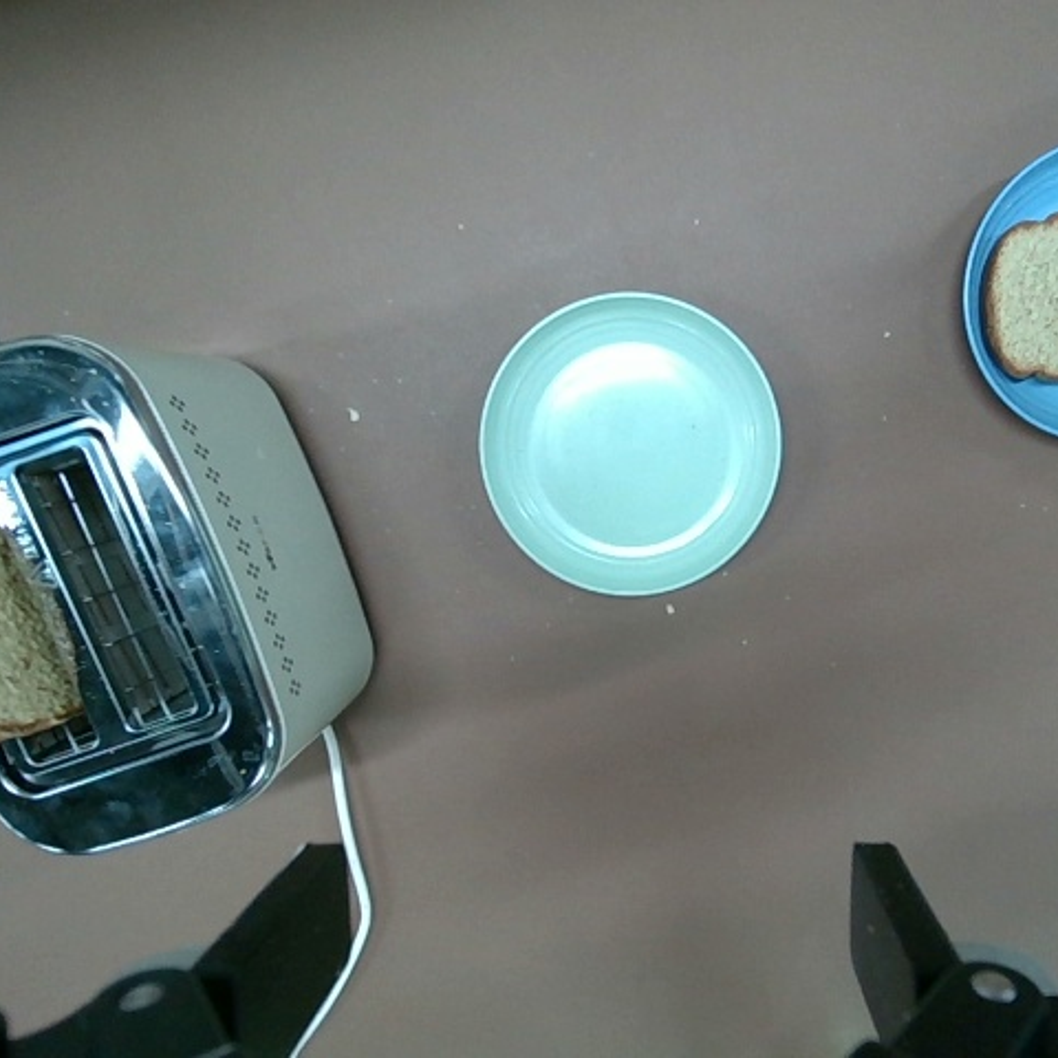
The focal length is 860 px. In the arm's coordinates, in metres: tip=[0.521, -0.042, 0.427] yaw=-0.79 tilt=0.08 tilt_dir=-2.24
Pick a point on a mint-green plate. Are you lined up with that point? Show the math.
Mint-green plate: pixel (629, 430)
Spot straight below the gripper: (636, 524)
Offset right in the image: about -0.003 m
Offset up in the image: about 0.064 m
Image right, in the arm's axes = (cos(yaw), sin(yaw)) = (cos(-0.79), sin(-0.79)) = (0.704, -0.710)
Image up, in the arm's axes = (-sin(yaw), cos(yaw)) = (0.710, 0.704)
Move = offset right * image right + offset up * image up = -0.003 * (0.704, -0.710) + 0.064 * (0.710, 0.704) = (0.043, 0.047) m
Goal = tip + move = (0.521, -0.042) + (0.043, 0.047) = (0.564, 0.005) m
Length of the move = sqrt(0.043^2 + 0.047^2) = 0.064 m
Lined up (within 0.02 m)? 0.064 >= 0.02, so no
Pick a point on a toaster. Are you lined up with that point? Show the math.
Toaster: pixel (144, 472)
Spot straight below the gripper: (636, 524)
Offset right in the image: about -0.230 m
Offset up in the image: about 0.056 m
Image right, in the arm's axes = (cos(yaw), sin(yaw)) = (cos(-0.79), sin(-0.79)) = (0.704, -0.710)
Image up, in the arm's axes = (-sin(yaw), cos(yaw)) = (0.710, 0.704)
Move = offset right * image right + offset up * image up = -0.230 * (0.704, -0.710) + 0.056 * (0.710, 0.704) = (-0.122, 0.203) m
Goal = tip + move = (0.521, -0.042) + (-0.122, 0.203) = (0.399, 0.161) m
Length of the move = sqrt((-0.122)^2 + 0.203^2) = 0.237 m
Lined up (within 0.02 m)? 0.237 >= 0.02, so no
